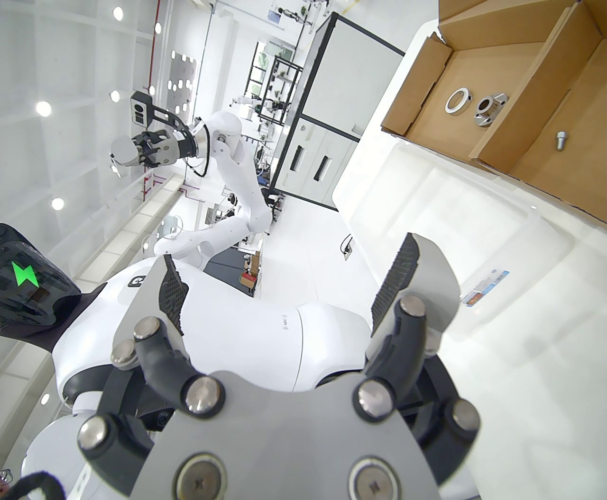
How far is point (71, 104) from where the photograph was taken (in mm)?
3962

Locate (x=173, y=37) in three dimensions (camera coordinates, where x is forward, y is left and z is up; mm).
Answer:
(5470, 2887, 5151)

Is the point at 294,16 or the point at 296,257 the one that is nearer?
the point at 296,257

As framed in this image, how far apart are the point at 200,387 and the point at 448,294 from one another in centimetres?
8.3

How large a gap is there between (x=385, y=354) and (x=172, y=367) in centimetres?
6.2

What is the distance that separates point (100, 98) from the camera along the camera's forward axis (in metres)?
4.607

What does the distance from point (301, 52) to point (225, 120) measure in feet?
21.373

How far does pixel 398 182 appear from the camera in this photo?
54.6cm

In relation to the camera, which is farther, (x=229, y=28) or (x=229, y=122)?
(x=229, y=28)

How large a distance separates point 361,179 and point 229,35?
23.038ft

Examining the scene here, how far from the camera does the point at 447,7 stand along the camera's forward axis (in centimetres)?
42.4

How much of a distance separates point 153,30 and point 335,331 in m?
8.044

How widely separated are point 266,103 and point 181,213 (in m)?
4.296

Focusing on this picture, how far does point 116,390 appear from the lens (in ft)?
0.219

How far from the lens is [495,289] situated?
28.8 centimetres

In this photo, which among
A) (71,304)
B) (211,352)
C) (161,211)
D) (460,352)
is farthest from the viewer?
(161,211)

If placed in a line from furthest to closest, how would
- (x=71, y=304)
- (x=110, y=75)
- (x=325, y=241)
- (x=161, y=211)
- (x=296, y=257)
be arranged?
(x=161, y=211) > (x=110, y=75) > (x=296, y=257) > (x=325, y=241) > (x=71, y=304)

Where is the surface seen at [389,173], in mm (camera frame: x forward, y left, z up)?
(593, -262, 180)

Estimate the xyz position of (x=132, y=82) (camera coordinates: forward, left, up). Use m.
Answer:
(5.243, 3.727, 3.786)

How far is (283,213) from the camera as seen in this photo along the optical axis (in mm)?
4912

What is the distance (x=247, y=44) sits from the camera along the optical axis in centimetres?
554.2

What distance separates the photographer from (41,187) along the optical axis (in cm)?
393.7

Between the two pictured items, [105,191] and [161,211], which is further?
[161,211]
